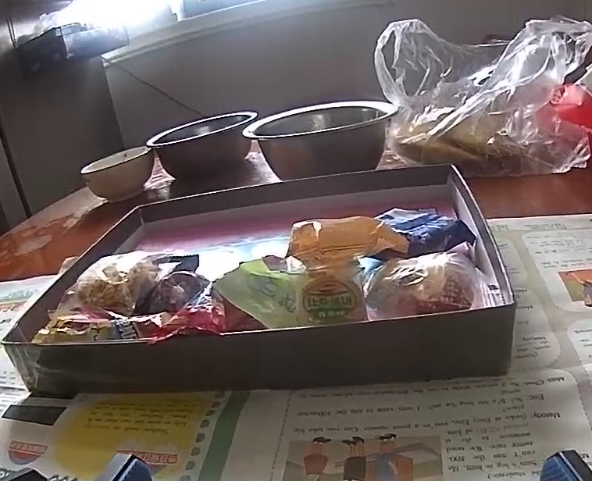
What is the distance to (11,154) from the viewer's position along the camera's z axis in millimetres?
993

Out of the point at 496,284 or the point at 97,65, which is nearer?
the point at 496,284

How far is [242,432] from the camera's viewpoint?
215 mm

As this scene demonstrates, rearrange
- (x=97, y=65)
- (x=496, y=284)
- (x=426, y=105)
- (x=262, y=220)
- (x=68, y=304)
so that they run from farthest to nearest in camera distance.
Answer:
(x=97, y=65) > (x=426, y=105) > (x=262, y=220) > (x=68, y=304) > (x=496, y=284)

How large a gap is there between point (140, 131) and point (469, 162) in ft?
4.248

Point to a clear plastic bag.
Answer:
(479, 101)

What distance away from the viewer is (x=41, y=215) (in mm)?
741

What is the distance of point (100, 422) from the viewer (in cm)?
23.7

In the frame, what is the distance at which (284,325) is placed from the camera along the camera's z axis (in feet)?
0.765

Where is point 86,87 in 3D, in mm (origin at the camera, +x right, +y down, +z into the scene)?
(-641, -484, 1317)

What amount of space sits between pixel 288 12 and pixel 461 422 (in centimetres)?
141.0

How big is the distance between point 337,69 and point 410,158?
1.000 meters

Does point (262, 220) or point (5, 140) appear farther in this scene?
point (5, 140)

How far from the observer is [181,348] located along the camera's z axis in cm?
23.0

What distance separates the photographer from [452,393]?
20.9 cm

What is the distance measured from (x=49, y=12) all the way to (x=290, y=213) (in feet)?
3.569

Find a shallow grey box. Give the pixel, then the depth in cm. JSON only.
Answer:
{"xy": [276, 359], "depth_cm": 22.7}

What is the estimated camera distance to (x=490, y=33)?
1.307 meters

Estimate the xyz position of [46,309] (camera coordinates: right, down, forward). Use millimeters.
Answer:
(-184, 43, 316)
